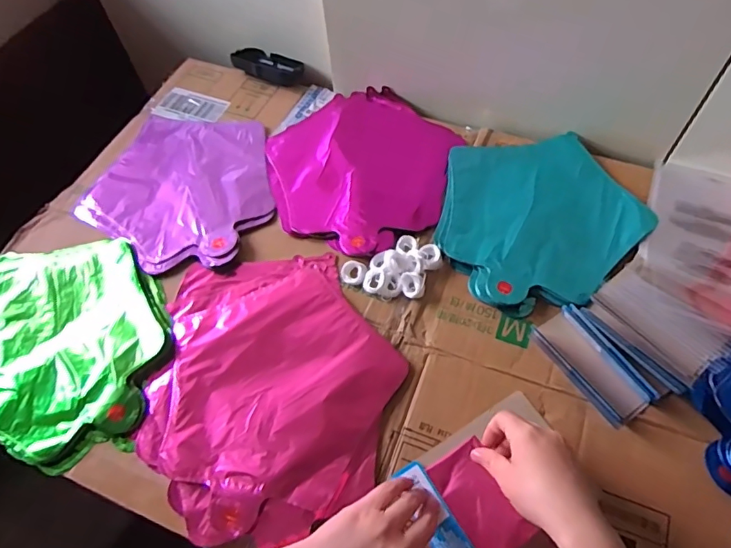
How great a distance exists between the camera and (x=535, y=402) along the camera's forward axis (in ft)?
1.640

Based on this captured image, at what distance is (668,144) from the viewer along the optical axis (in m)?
0.662

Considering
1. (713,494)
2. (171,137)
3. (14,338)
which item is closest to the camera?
(713,494)

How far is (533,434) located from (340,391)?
0.186 meters

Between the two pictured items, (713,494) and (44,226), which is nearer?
(713,494)

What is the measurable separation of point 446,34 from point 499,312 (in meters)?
0.358

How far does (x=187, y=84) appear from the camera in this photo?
81.1 cm

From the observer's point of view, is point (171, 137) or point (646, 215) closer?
point (646, 215)

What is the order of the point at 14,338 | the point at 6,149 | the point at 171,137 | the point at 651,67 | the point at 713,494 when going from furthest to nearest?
the point at 6,149 → the point at 171,137 → the point at 651,67 → the point at 14,338 → the point at 713,494

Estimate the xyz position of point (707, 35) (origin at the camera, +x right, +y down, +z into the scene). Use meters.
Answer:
(0.401, -0.280, 0.594)

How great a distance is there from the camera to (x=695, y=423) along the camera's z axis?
47.9 centimetres

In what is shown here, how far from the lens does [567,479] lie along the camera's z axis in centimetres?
37.6

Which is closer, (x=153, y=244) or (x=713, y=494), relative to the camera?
(x=713, y=494)

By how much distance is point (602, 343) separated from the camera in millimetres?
504

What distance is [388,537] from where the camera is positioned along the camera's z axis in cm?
38.6

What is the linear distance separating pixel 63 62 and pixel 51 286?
0.599 m

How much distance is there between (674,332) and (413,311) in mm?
264

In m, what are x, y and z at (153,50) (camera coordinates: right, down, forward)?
(-0.453, -0.478, 1.086)

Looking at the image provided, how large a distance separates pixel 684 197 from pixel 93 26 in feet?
3.431

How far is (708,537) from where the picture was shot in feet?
1.423

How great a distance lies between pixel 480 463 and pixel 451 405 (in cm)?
6.6

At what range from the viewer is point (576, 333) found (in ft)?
1.706

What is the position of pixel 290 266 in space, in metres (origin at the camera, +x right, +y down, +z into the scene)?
(-0.088, -0.008, 0.588)
